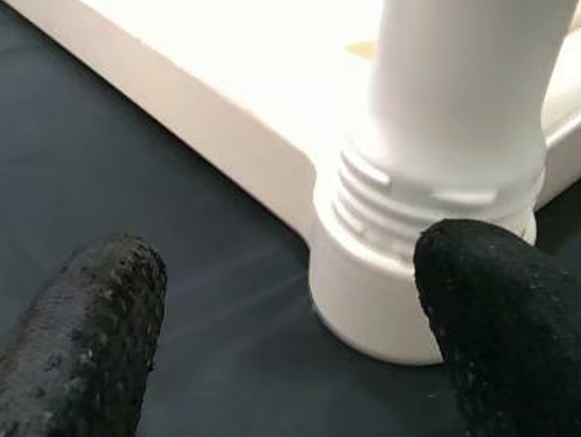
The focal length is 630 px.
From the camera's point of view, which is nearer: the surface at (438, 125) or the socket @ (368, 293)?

The surface at (438, 125)

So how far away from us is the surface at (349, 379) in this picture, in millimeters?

About 169 mm

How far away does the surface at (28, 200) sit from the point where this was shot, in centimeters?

About 21.0 cm

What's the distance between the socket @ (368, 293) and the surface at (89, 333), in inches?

About 4.0 in

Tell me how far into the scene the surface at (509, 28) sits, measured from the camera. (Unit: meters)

About 0.122 m

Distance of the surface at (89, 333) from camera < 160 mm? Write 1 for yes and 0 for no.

1

